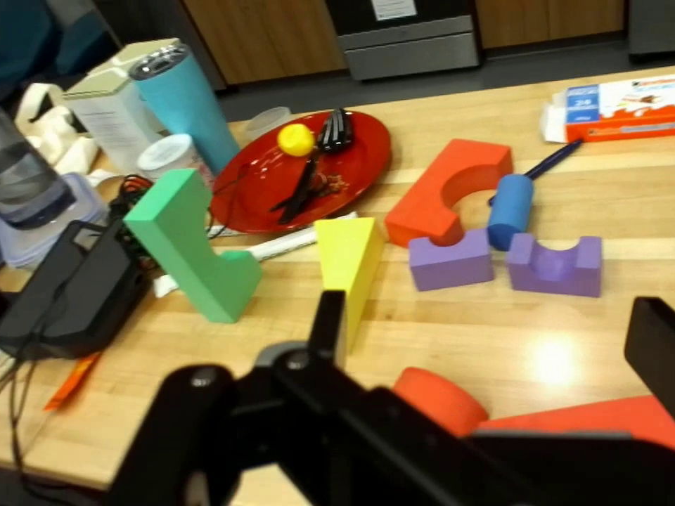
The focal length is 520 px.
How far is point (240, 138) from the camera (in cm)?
85.0
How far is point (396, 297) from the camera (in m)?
0.52
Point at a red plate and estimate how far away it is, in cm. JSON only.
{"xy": [366, 151], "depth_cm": 70.5}
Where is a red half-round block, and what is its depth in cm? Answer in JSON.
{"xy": [439, 401], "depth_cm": 38.4}
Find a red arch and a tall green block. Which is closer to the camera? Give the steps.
Red arch: pixel (426, 193), depth ≈ 55.6 cm
Tall green block: pixel (183, 239), depth ≈ 48.3 cm
Depths: 48.3 < 55.6
Closer: tall green block
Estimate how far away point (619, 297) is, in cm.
43.8
